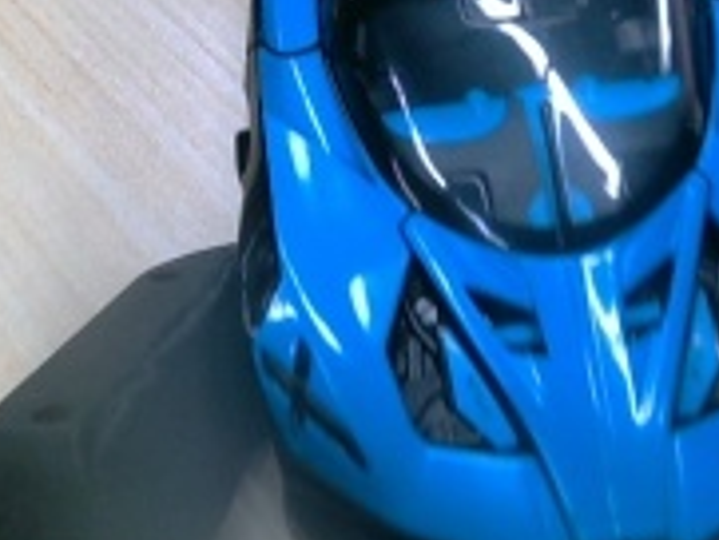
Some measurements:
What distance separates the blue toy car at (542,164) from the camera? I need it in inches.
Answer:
Close to 3.1in.
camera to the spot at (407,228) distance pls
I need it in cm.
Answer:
Somewhere near 8.0cm.
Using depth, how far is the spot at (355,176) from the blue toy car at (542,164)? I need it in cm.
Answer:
Approximately 1.8cm.
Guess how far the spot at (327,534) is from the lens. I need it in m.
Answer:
0.094m from the camera.
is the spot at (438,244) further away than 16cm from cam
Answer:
no
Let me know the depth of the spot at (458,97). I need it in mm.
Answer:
Somewhere near 81mm.
